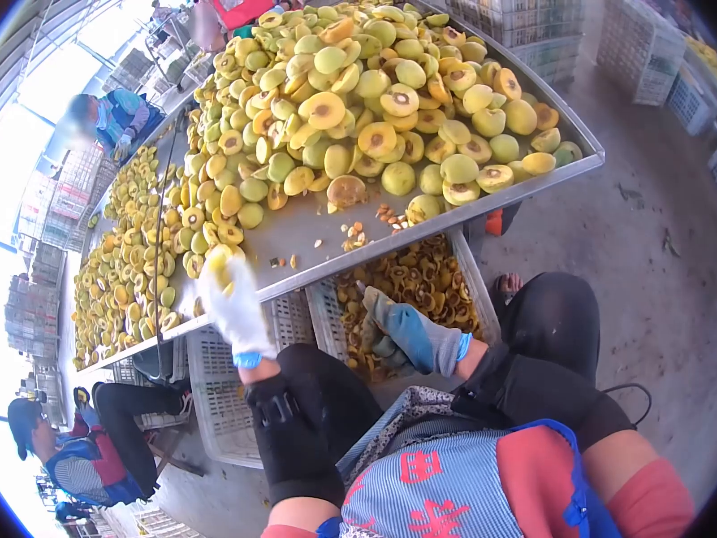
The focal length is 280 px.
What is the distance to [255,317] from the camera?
0.323m

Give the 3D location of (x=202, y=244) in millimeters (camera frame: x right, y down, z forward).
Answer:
(-370, -57, 578)

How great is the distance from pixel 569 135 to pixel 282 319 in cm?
77.2

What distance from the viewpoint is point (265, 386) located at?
0.309 m

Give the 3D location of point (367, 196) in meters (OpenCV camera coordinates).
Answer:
(0.017, -0.130, 0.483)

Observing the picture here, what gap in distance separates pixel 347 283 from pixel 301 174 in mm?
341

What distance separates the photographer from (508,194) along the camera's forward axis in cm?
34.2

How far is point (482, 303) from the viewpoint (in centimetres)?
48.5

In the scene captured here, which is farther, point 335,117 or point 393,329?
point 335,117

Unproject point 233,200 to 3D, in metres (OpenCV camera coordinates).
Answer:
(-0.260, -0.143, 0.523)

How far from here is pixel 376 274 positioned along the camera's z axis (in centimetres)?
72.3

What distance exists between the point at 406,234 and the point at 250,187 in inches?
13.54

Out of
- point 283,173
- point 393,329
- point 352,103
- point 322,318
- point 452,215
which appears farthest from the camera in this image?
point 322,318

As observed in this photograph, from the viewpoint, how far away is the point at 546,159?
1.017ft

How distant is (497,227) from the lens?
70.8 cm

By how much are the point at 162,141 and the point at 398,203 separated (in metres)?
1.292

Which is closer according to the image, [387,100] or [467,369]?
[467,369]

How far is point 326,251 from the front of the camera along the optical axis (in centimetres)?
48.0

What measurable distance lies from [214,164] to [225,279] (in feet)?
1.135

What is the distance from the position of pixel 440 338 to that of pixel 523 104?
0.426m

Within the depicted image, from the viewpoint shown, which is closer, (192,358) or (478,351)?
(478,351)

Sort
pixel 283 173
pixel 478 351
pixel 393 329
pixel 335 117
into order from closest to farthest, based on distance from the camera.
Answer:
pixel 478 351 → pixel 393 329 → pixel 335 117 → pixel 283 173

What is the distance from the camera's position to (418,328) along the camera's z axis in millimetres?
307
